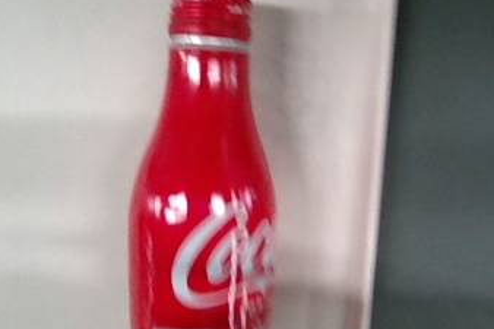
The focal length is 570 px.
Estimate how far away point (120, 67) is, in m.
0.232
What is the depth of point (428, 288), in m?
0.248
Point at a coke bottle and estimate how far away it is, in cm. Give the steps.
Pixel: (202, 209)
Opposite edges: (130, 243), (272, 243)
Apparent span = 272 − 130 = 142 px
True span ≈ 4.9 cm
Depth = focal length × true span ÷ apparent span = 570 × 4.9 ÷ 142 = 19.7 cm
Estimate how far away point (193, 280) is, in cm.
18.4
